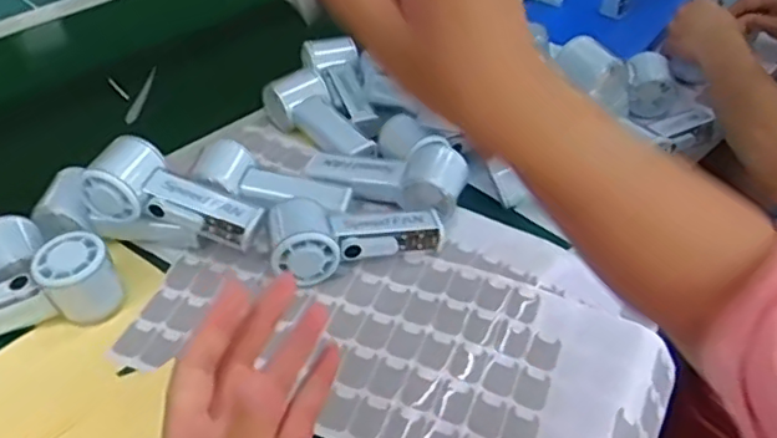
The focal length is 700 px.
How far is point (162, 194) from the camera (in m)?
0.587
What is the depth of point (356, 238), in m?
0.597
